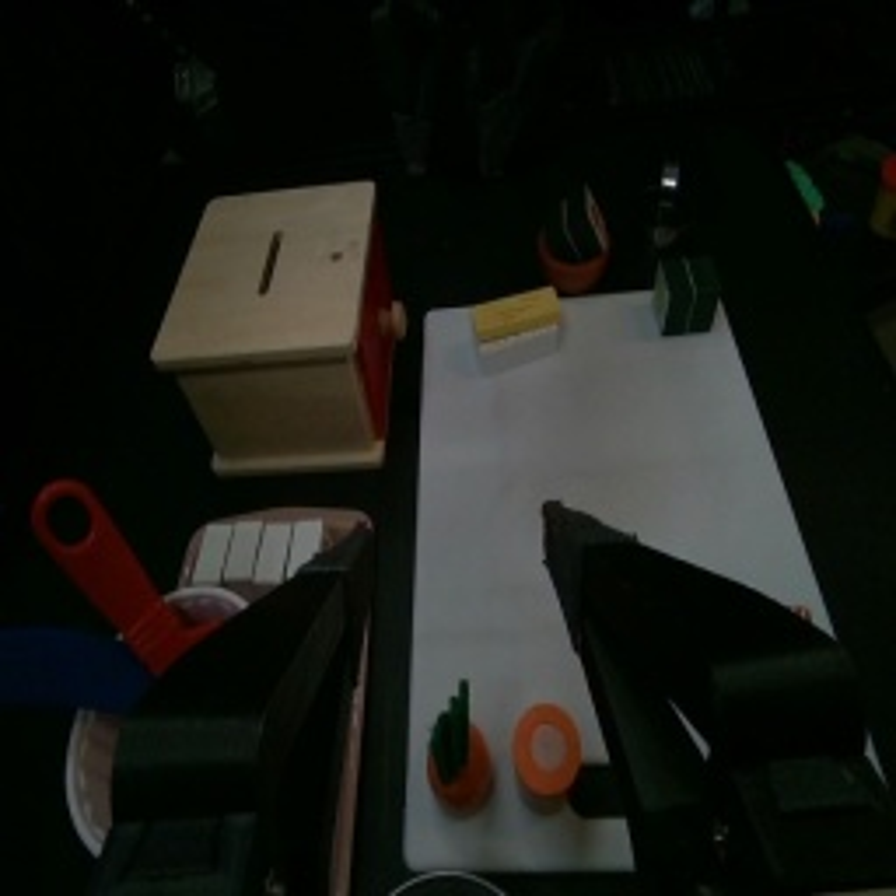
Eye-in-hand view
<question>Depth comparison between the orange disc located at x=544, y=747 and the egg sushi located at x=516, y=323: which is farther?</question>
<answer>the egg sushi</answer>
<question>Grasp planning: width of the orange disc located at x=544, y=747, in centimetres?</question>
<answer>3.2 cm</answer>
